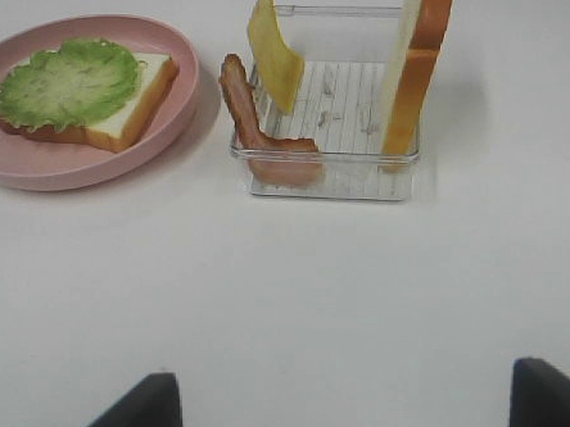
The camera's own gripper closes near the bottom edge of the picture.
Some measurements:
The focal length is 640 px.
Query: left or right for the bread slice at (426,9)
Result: right
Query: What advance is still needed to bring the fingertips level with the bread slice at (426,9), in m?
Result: 0.324
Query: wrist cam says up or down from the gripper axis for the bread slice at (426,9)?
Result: up
